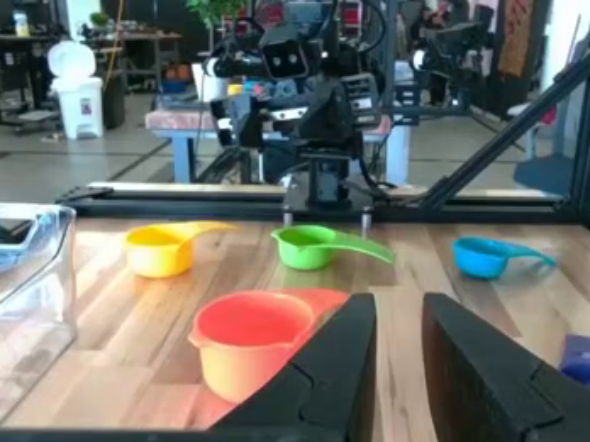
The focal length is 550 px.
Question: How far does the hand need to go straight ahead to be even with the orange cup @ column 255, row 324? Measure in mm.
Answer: The orange cup @ column 255, row 324: 274 mm.

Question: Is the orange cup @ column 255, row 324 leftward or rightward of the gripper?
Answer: Pretty sure it's left.

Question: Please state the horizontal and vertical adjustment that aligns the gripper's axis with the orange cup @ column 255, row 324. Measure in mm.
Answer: Shift 88 mm to the left and 160 mm down.

